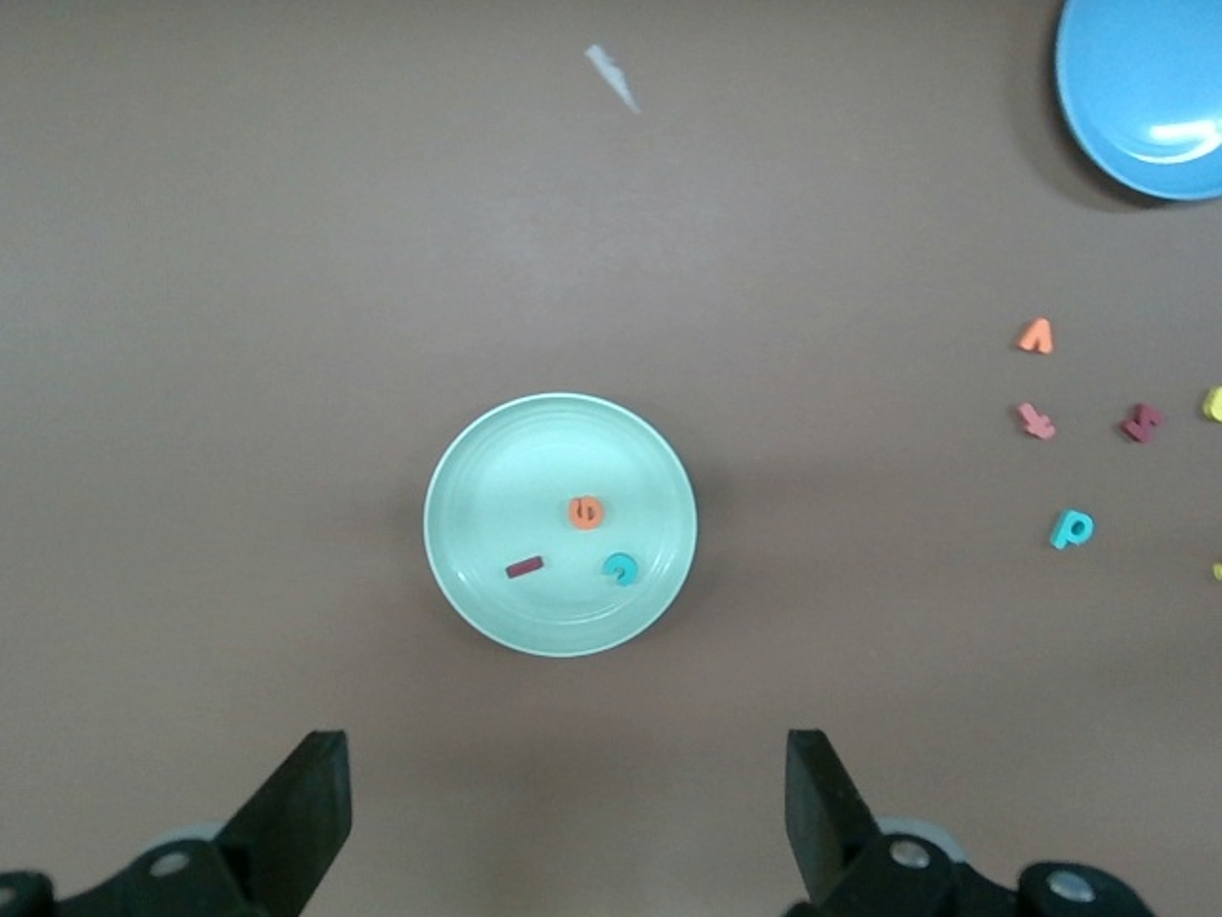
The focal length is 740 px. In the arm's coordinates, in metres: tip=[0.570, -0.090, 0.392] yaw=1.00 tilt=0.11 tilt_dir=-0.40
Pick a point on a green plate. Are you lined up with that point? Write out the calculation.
Green plate: at (506, 482)
Where the gripper would land: (592, 448)
Gap right in the picture ≈ -0.064 m
Gap up in the picture ≈ -0.024 m
Picture right, in the arm's axes = (cos(yaw), sin(yaw)) = (cos(1.00), sin(1.00)) = (0.540, 0.841)
Picture up, in the arm's axes = (-sin(yaw), cos(yaw)) = (-0.841, 0.540)
Move = gap right · picture right + gap up · picture up = -0.064 · (0.540, 0.841) + (-0.024) · (-0.841, 0.540) = (-0.014, -0.067) m
New position = tip + move = (0.570, -0.090) + (-0.014, -0.067) = (0.556, -0.157) m
Distance to move = √((-0.014)² + (-0.067)²) = 0.068 m
Lined up (within 0.02 m)? 0.068 ≥ 0.02, so no
